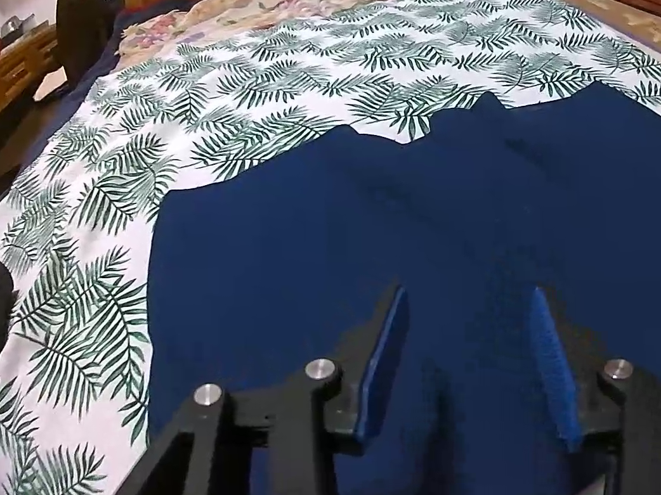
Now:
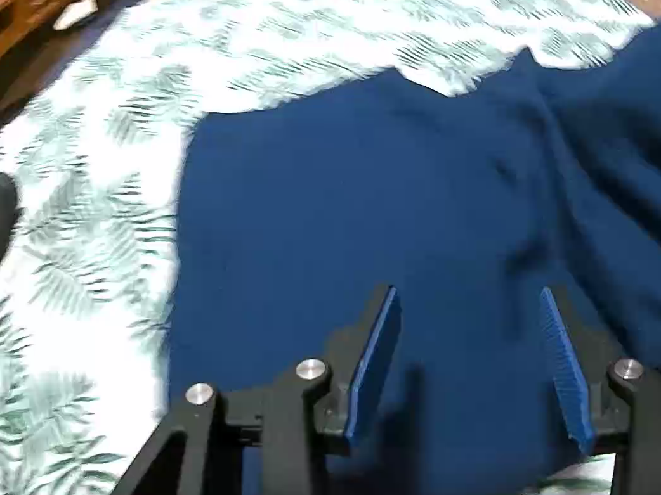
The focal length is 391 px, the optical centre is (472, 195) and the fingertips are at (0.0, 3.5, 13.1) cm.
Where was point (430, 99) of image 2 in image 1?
[386, 150]
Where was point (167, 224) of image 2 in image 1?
[145, 306]
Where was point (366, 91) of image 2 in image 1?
[320, 150]
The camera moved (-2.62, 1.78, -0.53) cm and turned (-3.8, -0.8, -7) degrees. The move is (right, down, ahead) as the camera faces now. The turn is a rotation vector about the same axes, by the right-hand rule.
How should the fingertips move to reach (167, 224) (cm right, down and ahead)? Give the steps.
Same point in image 1: (145, 306)
Lens distortion: too large to triangulate
Depth: about 22.4 cm
Right of the camera: about -22.6 cm
Down from the camera: about 2.1 cm
From the fingertips = (right, down, depth) - fingertips = (-22.6, 2.1, 22.4) - (0.0, 3.5, 13.1) = (-22.6, -1.4, 9.3) cm
Between the fingers? no
